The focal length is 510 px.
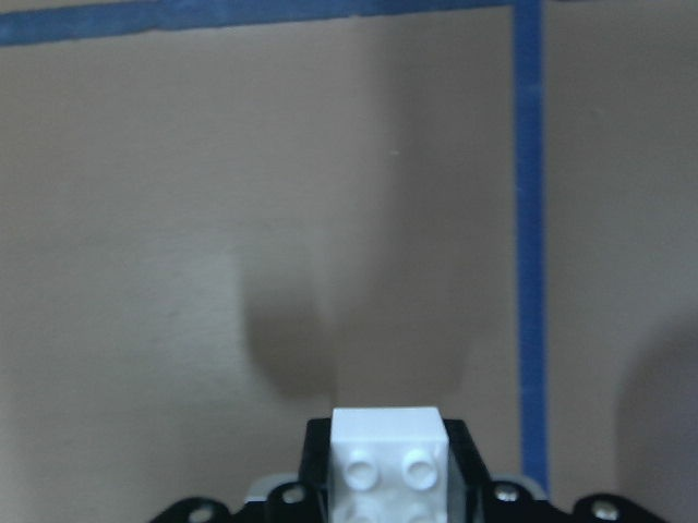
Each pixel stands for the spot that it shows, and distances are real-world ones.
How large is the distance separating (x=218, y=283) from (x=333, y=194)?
51 mm

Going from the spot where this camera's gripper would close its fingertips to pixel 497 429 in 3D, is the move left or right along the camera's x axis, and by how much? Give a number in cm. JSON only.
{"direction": "right", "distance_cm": 4.2}

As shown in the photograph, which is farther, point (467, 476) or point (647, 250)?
point (647, 250)

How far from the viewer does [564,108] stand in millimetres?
172

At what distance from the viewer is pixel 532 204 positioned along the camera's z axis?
0.176 meters

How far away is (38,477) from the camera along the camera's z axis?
18.4cm

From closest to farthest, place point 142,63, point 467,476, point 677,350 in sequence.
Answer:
1. point 467,476
2. point 142,63
3. point 677,350

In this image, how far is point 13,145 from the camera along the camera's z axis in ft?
0.550

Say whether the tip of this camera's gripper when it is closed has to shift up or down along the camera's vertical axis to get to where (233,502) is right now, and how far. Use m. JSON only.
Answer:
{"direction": "down", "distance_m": 0.032}

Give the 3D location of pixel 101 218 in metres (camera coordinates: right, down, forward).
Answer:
(-0.085, -0.015, 0.172)

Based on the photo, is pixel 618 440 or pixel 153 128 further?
pixel 618 440

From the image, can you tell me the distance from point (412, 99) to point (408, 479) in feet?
0.389

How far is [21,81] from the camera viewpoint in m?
0.165

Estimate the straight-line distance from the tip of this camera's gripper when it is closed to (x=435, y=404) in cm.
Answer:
3.2

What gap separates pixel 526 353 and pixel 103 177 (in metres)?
0.160

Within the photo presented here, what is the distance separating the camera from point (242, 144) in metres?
0.170

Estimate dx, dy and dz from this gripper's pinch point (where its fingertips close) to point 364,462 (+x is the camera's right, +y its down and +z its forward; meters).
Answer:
(-0.009, -0.004, -0.024)

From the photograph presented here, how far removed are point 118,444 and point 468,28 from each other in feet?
0.622

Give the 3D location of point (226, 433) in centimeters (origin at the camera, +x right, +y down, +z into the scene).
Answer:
(-4.6, 6.2, 18.4)

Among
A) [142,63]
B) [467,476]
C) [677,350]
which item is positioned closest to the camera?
[467,476]

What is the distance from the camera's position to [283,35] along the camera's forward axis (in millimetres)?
166

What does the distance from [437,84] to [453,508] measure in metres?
0.131

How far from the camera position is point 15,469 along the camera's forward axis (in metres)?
0.183

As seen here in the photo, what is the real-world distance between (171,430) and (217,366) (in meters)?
0.030

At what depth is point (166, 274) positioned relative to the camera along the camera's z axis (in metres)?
0.175

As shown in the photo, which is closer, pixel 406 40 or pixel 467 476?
pixel 467 476

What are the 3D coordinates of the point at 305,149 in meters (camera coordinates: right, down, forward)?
(-0.016, -0.039, 0.171)
